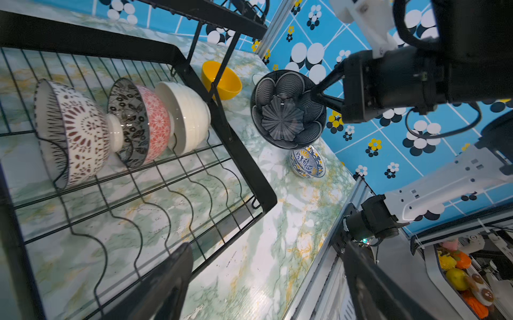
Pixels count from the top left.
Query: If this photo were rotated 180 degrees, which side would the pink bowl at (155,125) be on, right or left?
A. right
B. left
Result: A
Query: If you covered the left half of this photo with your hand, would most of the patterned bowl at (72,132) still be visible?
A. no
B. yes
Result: A
